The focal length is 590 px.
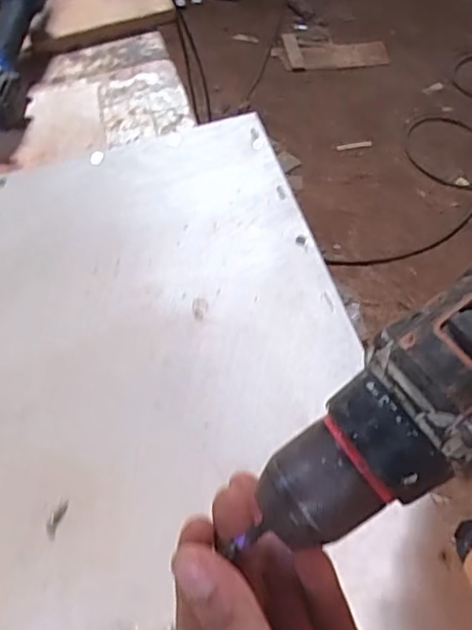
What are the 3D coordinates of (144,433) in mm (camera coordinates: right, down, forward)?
(-55, 70, 351)

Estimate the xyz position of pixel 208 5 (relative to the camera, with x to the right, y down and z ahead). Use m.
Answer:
(-0.089, -0.991, 1.828)

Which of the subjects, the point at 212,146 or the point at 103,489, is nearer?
the point at 103,489

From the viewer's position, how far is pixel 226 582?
223mm

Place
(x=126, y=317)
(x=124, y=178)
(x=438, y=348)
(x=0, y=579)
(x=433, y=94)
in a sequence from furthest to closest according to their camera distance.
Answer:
(x=433, y=94), (x=124, y=178), (x=126, y=317), (x=0, y=579), (x=438, y=348)

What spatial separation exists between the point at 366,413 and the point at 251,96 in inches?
65.91

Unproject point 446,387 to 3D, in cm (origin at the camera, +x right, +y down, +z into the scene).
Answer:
(6.8, 2.3, 19.6)

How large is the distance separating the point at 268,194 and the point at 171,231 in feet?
0.26

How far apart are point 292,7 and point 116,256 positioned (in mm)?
1721

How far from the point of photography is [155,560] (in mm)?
325

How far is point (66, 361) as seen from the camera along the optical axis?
0.37 m

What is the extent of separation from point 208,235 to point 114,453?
0.16m

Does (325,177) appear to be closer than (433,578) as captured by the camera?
No

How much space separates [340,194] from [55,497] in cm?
134.6

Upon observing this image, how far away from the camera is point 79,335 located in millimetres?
377

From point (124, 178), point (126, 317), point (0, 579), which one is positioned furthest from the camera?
point (124, 178)

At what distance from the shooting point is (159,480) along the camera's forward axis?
33.9 centimetres

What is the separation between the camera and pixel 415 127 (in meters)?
1.73

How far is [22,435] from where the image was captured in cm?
34.6

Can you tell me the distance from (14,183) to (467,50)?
1770 millimetres

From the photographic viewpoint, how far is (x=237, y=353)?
38.1 cm

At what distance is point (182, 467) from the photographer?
342 mm

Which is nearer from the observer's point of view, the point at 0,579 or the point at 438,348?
the point at 438,348
